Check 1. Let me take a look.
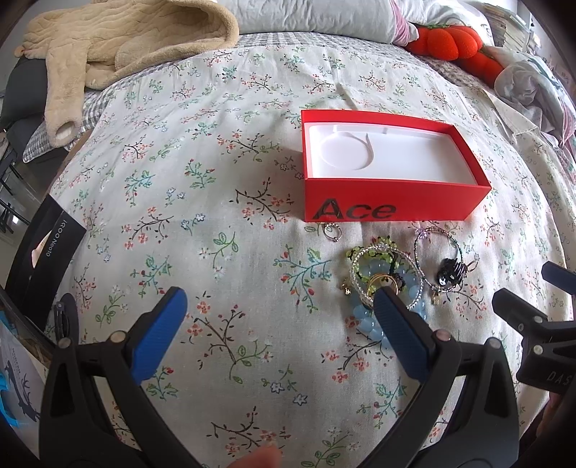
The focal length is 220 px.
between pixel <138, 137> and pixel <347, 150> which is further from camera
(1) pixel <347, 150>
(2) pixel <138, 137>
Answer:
2
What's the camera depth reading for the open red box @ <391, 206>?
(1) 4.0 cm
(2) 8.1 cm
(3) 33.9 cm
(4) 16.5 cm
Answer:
4
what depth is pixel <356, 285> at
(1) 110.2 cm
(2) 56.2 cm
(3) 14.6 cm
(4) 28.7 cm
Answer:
3
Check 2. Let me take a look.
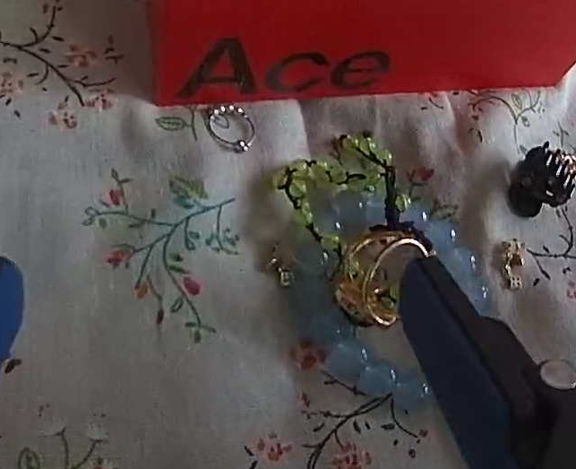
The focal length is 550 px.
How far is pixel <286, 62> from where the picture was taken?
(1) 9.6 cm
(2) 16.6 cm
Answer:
2
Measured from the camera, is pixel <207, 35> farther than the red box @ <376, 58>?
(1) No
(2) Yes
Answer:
1
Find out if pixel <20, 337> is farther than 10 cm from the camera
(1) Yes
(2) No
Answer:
1
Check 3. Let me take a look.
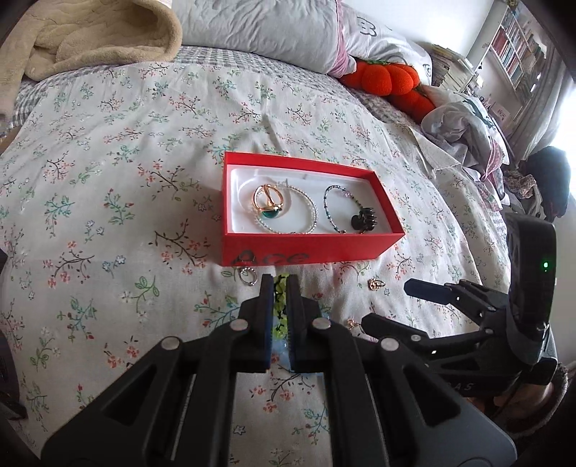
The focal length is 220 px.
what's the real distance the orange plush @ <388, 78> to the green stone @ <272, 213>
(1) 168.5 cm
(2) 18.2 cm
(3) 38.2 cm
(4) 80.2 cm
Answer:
4
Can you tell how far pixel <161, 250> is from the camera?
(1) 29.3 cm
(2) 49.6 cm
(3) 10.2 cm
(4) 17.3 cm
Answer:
4
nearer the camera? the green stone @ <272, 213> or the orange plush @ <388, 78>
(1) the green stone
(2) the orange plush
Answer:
1
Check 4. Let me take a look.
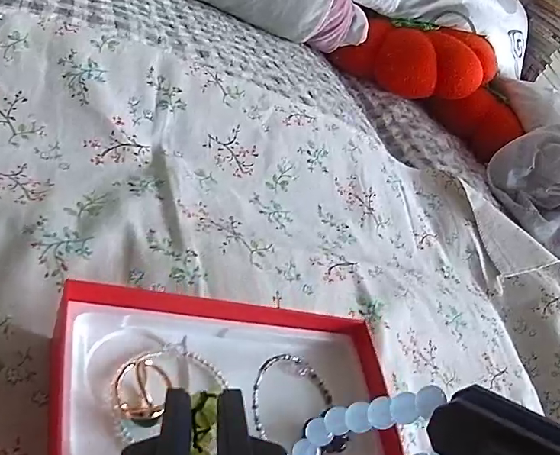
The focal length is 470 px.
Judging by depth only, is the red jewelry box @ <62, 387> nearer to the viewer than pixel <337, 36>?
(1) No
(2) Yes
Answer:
2
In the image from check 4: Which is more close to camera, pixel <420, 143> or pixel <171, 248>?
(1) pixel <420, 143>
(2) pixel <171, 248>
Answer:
2
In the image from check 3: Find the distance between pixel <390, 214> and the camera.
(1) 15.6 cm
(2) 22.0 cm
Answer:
2
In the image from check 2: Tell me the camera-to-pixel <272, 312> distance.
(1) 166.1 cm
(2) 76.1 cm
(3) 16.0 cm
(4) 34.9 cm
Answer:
3
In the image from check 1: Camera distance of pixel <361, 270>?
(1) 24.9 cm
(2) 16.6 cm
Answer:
2
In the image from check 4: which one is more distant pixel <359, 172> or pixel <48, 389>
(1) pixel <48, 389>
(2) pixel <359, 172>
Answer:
2
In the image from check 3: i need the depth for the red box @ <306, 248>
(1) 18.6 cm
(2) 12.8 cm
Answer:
1
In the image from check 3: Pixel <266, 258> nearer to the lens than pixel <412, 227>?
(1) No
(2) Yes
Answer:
2
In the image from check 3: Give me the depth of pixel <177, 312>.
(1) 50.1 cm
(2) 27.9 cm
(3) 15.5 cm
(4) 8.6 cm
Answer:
3
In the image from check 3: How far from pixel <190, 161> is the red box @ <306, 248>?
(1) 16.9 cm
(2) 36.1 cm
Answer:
1
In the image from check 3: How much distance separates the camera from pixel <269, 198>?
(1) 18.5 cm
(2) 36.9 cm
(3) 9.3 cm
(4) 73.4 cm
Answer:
1
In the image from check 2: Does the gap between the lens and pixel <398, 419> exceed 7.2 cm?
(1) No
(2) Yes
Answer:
2
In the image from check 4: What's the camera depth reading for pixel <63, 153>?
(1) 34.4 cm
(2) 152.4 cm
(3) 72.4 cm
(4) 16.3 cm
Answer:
1
